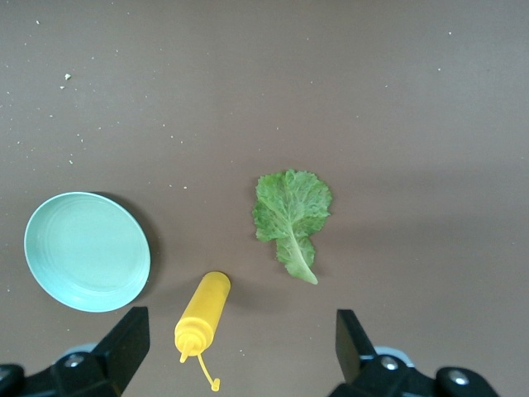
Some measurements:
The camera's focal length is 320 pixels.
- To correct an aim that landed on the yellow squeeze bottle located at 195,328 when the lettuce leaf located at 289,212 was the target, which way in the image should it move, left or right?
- Right.
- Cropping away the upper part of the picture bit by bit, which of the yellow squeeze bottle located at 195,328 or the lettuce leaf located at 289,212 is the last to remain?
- The yellow squeeze bottle.
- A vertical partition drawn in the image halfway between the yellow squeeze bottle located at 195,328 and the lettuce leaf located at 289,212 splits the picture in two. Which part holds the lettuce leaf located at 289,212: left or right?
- Right.
